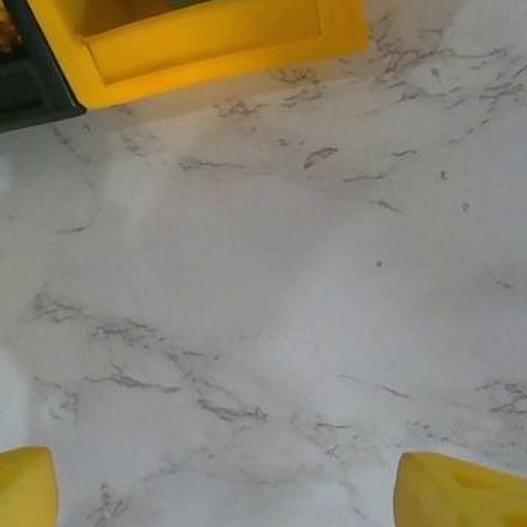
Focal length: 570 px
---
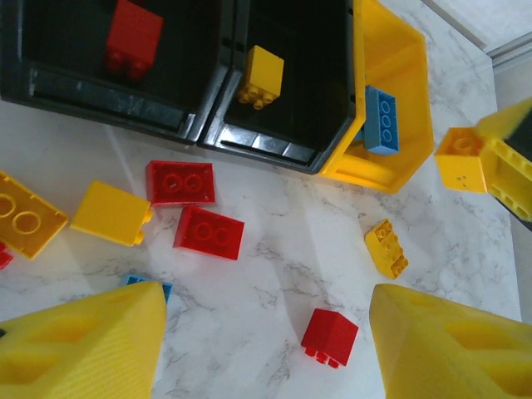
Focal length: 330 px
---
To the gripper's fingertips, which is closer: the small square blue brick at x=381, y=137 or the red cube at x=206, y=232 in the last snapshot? red cube
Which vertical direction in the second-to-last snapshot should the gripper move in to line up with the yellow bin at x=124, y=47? up
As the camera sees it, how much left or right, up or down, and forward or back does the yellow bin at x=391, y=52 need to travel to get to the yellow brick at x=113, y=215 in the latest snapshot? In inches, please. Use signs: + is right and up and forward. (-9.6, -7.2, -6.8)
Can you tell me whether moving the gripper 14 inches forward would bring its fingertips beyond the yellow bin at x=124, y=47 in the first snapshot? yes
